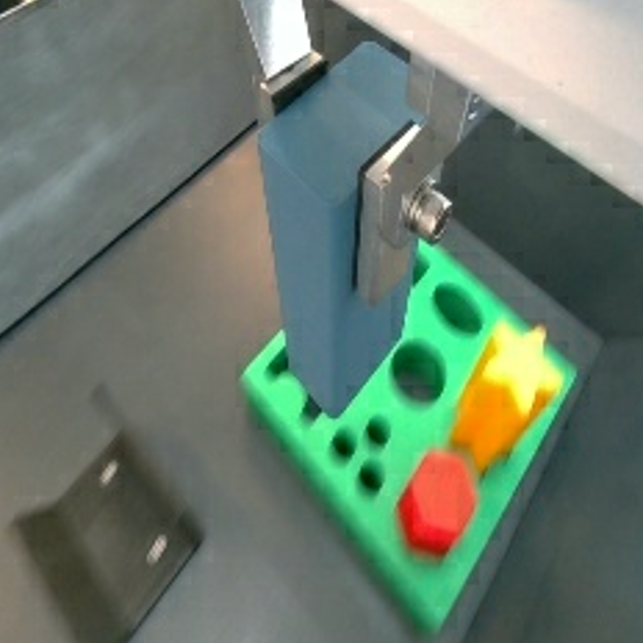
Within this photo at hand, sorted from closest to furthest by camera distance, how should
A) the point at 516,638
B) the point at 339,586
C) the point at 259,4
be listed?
the point at 259,4 < the point at 516,638 < the point at 339,586

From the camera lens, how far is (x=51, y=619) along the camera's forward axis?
14.31 inches

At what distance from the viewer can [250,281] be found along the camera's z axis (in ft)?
1.69

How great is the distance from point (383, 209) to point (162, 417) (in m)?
0.39

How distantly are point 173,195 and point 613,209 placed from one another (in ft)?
1.68

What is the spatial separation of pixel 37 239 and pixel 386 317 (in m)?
0.47

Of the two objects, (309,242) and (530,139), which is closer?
(309,242)

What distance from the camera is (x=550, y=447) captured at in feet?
1.44

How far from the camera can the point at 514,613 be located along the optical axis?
13.82 inches

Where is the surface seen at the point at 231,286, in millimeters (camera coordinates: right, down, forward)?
(-106, -31, 510)

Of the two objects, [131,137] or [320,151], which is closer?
[320,151]

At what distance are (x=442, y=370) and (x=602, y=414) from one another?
0.16 meters

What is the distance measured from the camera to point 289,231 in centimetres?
13.0

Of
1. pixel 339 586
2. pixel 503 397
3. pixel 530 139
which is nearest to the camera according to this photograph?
pixel 503 397

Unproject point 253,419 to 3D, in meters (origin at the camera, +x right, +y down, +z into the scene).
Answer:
(-0.070, 0.076, 0.443)

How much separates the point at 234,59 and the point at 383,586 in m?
0.54

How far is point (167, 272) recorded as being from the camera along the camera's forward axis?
1.692ft

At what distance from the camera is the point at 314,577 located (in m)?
0.38

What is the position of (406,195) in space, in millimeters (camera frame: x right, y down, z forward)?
(22, -24, 111)

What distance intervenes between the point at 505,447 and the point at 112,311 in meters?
0.42

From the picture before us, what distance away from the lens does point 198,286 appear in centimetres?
50.9

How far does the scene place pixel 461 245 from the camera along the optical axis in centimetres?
54.5

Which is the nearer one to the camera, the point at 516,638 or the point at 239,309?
the point at 516,638
